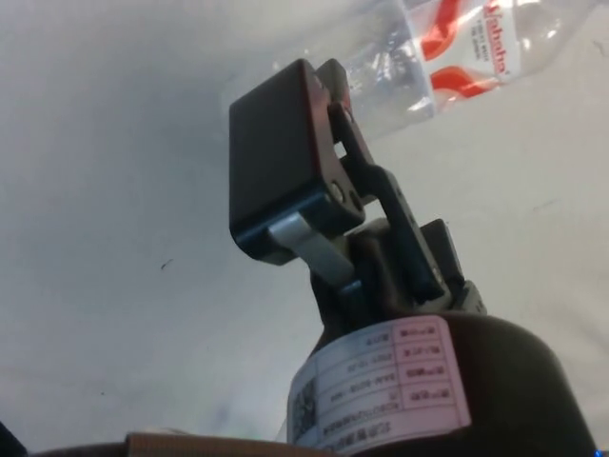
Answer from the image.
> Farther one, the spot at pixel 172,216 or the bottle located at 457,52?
spot at pixel 172,216
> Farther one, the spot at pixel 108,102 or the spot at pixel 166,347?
spot at pixel 166,347
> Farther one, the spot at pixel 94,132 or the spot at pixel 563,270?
spot at pixel 563,270
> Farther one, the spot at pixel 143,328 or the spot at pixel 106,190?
spot at pixel 143,328
